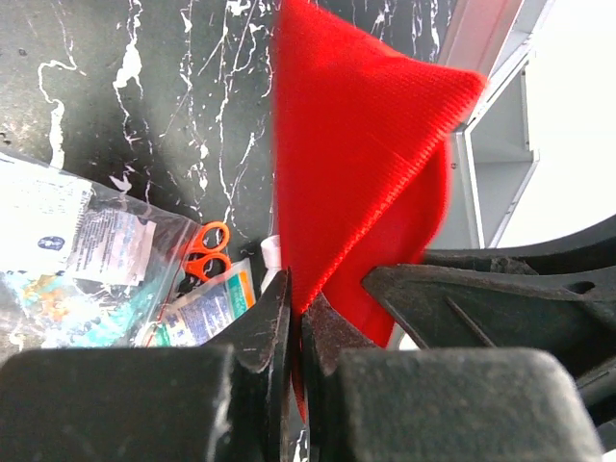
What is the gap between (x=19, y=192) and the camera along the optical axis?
6.83 inches

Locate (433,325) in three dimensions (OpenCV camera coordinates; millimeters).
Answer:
(56, 39, 160)

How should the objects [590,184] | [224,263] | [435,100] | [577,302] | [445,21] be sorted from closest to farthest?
[435,100]
[577,302]
[224,263]
[445,21]
[590,184]

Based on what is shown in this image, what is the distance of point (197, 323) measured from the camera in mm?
261

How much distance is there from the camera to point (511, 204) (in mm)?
461

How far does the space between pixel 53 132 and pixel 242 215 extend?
0.445 ft

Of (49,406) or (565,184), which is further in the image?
(565,184)

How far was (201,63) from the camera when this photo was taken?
0.258m

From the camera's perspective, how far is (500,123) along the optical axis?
0.514 m

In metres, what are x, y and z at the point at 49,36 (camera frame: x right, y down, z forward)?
(-0.130, -0.102, 0.193)

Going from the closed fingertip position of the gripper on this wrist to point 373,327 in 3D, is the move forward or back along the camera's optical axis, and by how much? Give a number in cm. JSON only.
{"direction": "forward", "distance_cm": 2.3}

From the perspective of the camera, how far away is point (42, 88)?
19.3 centimetres

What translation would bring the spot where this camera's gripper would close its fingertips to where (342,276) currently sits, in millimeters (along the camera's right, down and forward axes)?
(21, 1, 23)

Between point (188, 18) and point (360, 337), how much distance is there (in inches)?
9.76

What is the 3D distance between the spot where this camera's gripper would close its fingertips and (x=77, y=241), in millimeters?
122

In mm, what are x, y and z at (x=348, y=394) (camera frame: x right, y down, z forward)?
(4, 13, 31)

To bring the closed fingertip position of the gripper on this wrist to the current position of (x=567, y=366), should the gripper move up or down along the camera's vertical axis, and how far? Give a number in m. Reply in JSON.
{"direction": "down", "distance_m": 0.030}

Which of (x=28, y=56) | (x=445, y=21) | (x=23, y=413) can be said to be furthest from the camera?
(x=445, y=21)

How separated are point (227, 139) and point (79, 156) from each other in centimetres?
10.3

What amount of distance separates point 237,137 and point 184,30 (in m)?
0.078

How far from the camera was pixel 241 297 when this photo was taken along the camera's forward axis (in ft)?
0.982

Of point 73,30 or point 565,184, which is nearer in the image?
point 73,30

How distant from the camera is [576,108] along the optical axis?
70.1 cm

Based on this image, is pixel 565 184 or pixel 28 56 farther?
pixel 565 184

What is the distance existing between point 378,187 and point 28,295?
0.190 metres

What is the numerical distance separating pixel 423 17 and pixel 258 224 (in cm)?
37.4

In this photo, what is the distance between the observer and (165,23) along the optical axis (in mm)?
236
